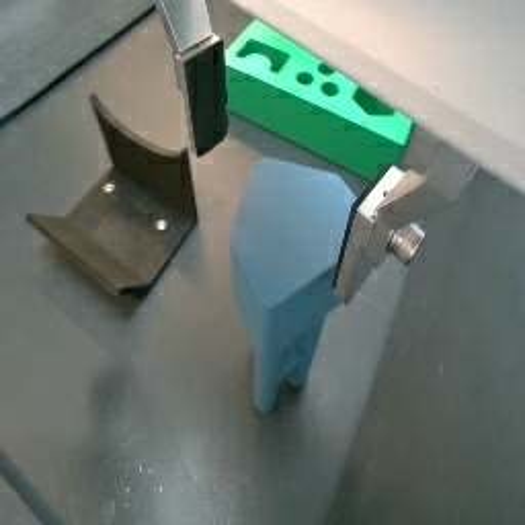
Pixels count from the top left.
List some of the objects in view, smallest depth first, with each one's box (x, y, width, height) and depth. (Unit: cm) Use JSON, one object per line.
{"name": "blue plastic block", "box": [230, 160, 125, 252], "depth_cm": 14.7}
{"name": "black curved bracket", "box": [27, 96, 170, 199], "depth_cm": 32.6}
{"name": "green block with holes", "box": [226, 21, 186, 159], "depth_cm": 36.8}

